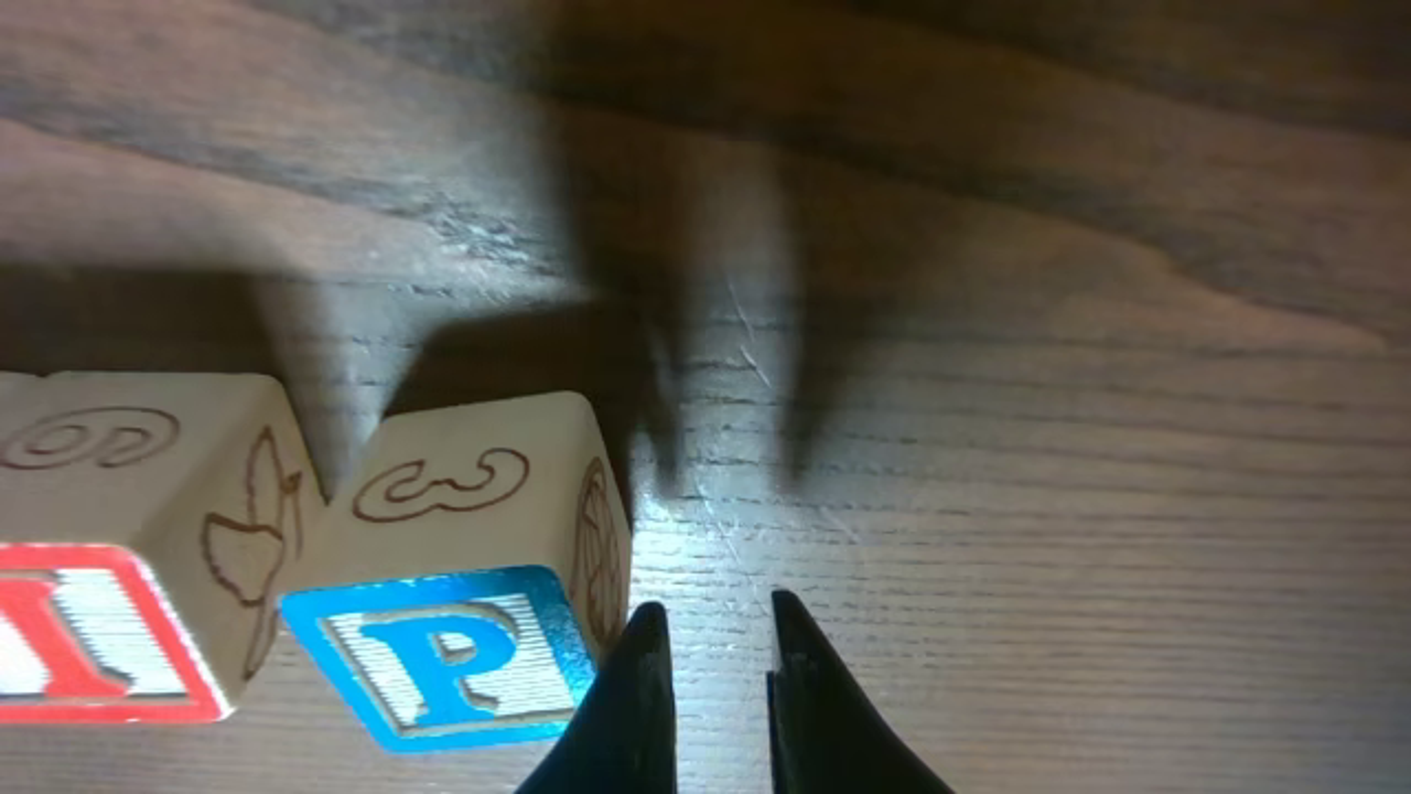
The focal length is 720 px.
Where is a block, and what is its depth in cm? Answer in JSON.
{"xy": [159, 486], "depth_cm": 7.4}
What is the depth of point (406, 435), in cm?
9.0
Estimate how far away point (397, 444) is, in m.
0.089
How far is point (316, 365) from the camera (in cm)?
9.1
